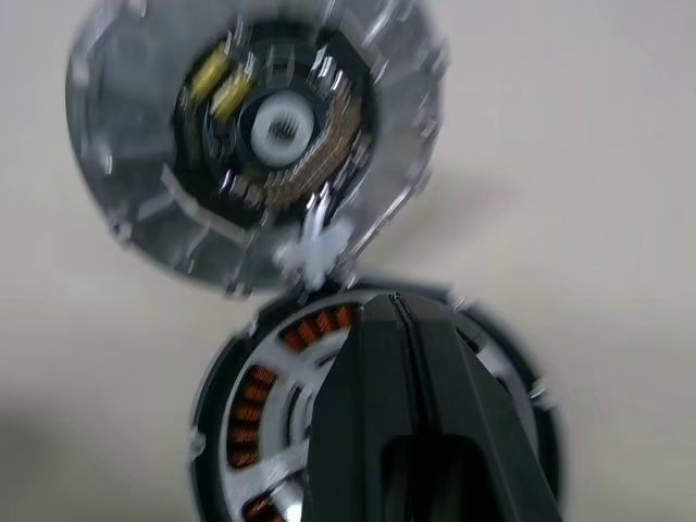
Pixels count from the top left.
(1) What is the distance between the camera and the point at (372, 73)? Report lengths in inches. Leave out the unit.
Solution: 4.6
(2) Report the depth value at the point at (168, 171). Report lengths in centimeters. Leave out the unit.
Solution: 10.7
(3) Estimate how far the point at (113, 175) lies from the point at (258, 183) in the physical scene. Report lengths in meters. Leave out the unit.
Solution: 0.037
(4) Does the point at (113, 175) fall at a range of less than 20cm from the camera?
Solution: yes
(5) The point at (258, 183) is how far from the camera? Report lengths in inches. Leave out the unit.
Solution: 4.8
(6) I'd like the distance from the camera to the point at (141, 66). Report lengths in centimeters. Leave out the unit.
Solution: 9.0
